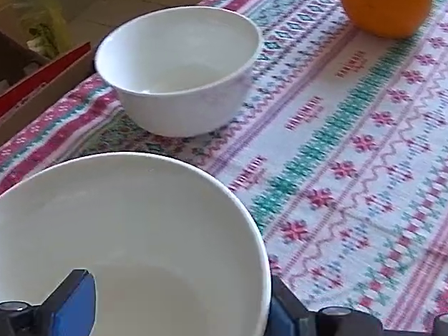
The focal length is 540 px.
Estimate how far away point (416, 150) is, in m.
0.323
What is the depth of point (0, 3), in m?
1.306
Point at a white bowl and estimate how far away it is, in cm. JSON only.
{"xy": [179, 69], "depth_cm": 39.7}
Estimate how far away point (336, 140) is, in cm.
34.2
